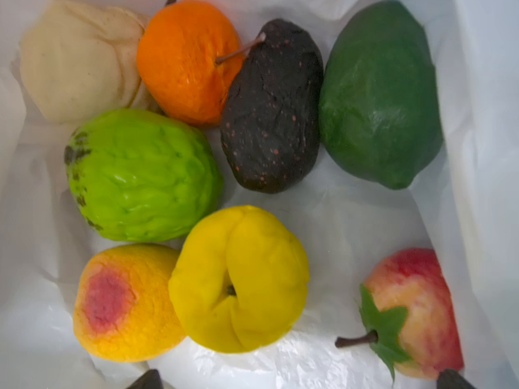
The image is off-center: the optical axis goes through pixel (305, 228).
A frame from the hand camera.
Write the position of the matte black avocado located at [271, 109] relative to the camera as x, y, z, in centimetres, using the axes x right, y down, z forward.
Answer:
(-1.3, -5.1, 13.1)
